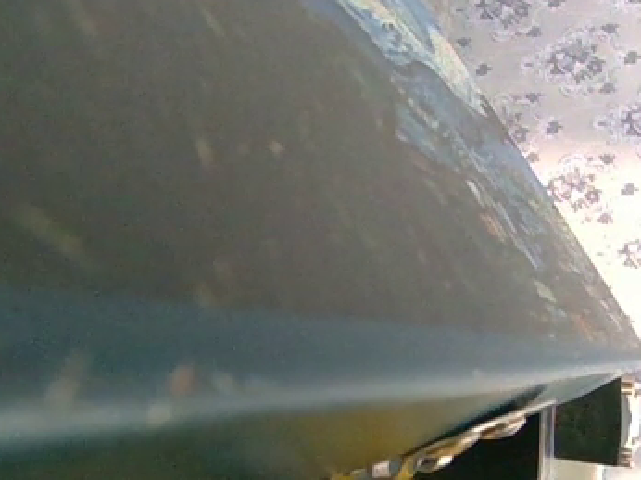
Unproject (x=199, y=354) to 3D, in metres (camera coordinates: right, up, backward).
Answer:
(-0.008, -0.008, -0.049)

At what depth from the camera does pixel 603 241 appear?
653 millimetres

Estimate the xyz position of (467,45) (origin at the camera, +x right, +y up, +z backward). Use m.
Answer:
(0.141, 0.186, -0.706)

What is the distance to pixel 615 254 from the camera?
64.8 cm

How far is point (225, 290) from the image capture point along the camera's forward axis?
0.054m

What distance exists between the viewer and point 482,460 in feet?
0.640

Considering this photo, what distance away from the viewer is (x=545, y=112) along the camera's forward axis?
0.676 m

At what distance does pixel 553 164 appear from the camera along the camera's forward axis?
2.206ft

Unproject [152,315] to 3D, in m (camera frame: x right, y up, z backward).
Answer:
(-0.011, -0.005, -0.047)

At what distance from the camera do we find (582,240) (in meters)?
0.664

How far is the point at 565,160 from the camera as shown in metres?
0.668

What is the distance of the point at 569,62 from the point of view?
0.670m
